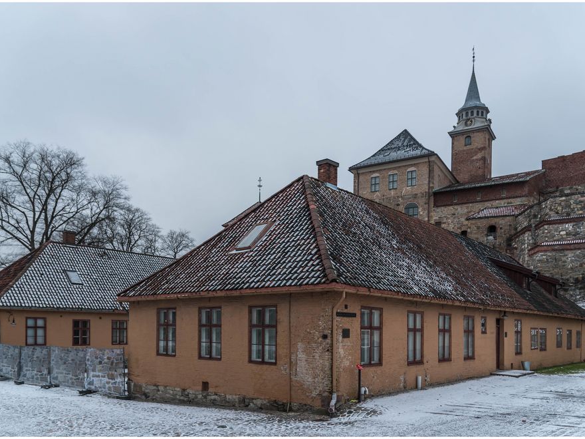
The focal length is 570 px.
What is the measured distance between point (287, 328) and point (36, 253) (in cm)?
1777

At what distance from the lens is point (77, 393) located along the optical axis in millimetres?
16144

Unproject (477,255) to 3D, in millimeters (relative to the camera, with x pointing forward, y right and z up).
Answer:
(25288, 8175, -1601)

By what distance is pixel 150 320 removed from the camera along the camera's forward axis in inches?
622

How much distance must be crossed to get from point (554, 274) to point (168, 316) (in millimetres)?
30240

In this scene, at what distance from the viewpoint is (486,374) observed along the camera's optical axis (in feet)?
62.3

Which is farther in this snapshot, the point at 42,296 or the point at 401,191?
the point at 401,191

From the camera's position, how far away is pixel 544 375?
19.8 m

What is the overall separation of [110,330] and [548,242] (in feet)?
96.3

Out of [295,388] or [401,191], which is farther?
[401,191]

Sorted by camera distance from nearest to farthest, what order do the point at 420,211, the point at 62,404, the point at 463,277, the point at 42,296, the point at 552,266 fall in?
the point at 62,404, the point at 463,277, the point at 42,296, the point at 552,266, the point at 420,211

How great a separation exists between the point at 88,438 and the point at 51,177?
29843mm

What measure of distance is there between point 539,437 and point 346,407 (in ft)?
12.5

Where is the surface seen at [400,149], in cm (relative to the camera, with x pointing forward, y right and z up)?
(5580, 1053, 684)

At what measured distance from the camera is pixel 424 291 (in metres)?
14.6

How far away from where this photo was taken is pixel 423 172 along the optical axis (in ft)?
174

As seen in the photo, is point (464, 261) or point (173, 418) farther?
point (464, 261)

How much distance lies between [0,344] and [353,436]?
16.5 metres

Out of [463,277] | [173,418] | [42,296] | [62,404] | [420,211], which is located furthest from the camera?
[420,211]

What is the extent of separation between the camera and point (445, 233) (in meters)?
25.4

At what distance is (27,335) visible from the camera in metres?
22.7

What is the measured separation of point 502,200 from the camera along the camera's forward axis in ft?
167

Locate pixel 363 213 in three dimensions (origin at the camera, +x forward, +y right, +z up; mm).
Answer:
(18495, 2310, 182)
